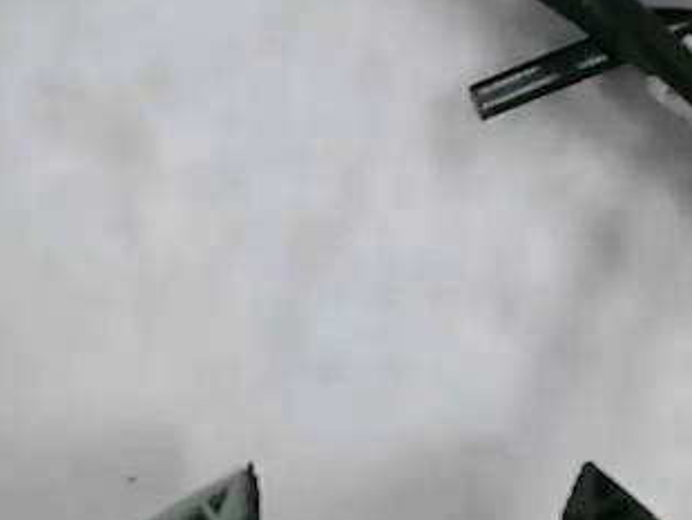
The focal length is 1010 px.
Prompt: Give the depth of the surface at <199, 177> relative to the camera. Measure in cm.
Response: Roughly 14 cm from the viewpoint.

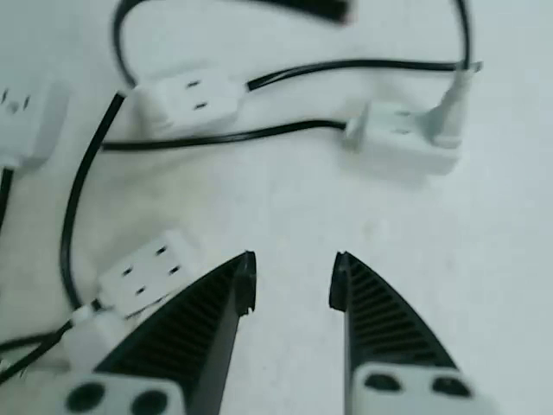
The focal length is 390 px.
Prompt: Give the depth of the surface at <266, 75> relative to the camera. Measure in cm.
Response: Roughly 21 cm from the viewpoint.

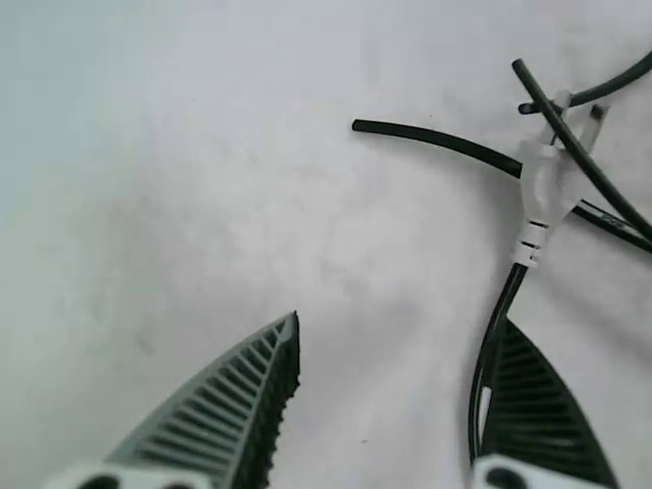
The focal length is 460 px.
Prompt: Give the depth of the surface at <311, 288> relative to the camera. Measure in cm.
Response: Roughly 17 cm from the viewpoint.

